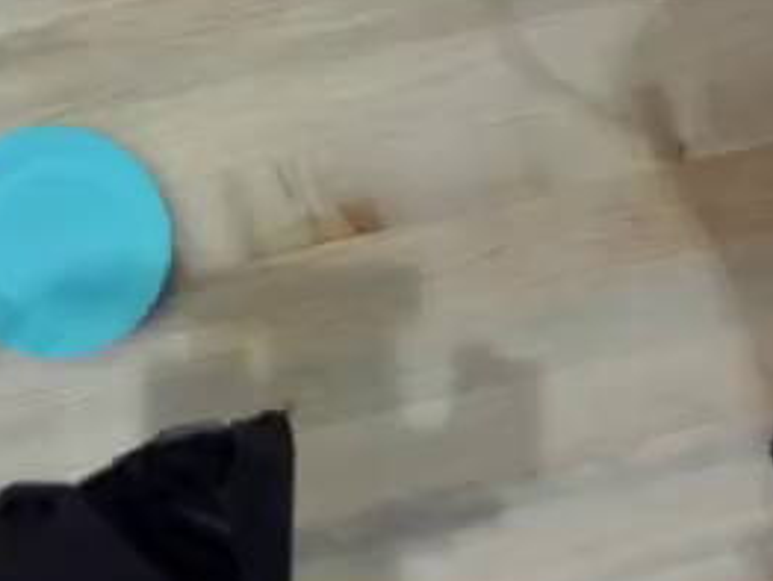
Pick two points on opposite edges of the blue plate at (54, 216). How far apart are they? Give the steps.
True span ≈ 11.5 cm
Edge pixels: (56, 128), (56, 358)
Apparent span = 358 − 128 = 230 px
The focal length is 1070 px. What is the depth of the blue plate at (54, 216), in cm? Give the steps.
Distance from the camera = focal length × true span ÷ apparent span = 1070 × 11.5 ÷ 230 = 53.5 cm
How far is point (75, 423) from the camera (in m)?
0.54
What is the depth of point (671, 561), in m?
0.56
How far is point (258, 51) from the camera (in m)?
0.55
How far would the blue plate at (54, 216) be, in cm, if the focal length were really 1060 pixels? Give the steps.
Distance from the camera = focal length × true span ÷ apparent span = 1060 × 11.5 ÷ 230 = 53.0 cm
